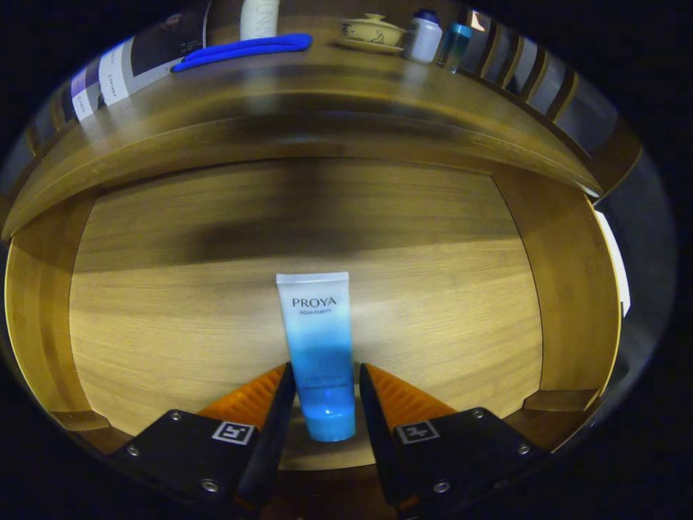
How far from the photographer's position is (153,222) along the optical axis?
5.76 inches

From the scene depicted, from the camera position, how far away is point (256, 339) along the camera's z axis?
0.447ft

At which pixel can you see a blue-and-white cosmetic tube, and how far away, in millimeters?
[320,339], 115 millimeters

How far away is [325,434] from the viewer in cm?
9.7

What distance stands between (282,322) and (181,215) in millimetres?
126

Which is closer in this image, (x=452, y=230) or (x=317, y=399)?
(x=317, y=399)

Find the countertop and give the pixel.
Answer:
[320, 87]

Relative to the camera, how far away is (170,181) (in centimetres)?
15.8

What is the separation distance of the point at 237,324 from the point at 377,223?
0.422 ft

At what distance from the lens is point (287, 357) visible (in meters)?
0.136

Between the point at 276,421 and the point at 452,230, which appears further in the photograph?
the point at 452,230

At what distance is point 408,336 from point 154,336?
0.609 ft

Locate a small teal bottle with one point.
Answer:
[453, 44]

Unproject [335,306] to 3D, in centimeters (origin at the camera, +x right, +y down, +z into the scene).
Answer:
(-0.6, 2.7, 12.0)

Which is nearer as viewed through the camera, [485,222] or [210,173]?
[210,173]

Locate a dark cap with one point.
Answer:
(427, 16)

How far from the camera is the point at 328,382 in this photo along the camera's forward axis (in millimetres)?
110

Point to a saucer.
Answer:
(370, 45)

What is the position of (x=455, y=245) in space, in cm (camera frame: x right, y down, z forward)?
(9.1, -1.5, 18.2)

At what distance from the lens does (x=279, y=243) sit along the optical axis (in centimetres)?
15.8

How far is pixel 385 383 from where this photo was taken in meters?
0.112

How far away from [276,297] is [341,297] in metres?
0.051

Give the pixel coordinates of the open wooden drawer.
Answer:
[37, 318]
